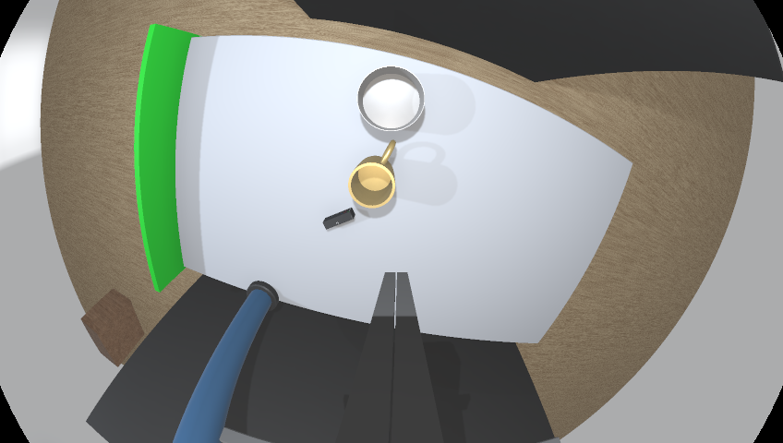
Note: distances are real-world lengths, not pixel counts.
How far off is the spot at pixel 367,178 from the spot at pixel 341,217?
9.3 cm
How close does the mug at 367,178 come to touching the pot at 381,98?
1.7 cm
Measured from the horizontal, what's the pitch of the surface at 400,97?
0 degrees
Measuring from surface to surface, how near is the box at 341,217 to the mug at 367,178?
4.6 cm
